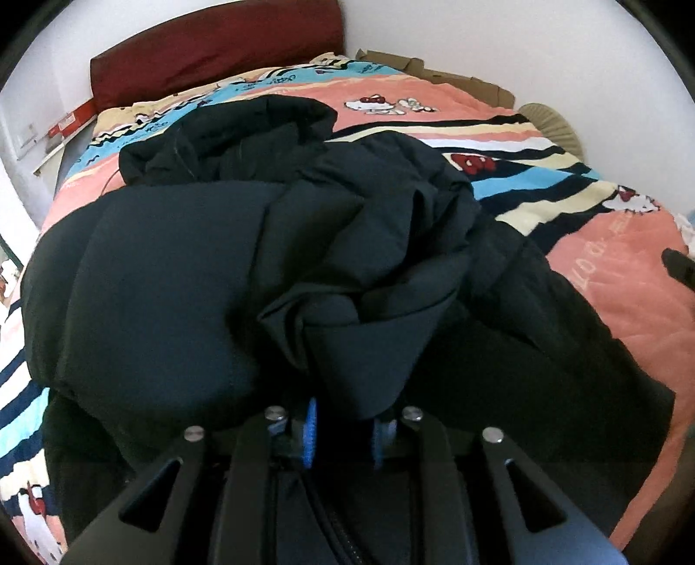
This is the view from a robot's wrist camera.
(1) Find the depth of pixel (402, 448). Report lengths in inches.
Solution: 2.7 inches
(2) distance camera pixel (475, 273)
Report lengths in inches.
Solution: 7.0 inches
(3) Who's farther from the camera here, pixel (507, 297) or pixel (484, 145)?
Solution: Pixel (484, 145)
(4) Please report the distance between the lens and pixel (279, 84). Report lengths in inches.
Solution: 30.5 inches
(5) What is the depth value of pixel (175, 108) (inches)?
Solution: 29.4 inches
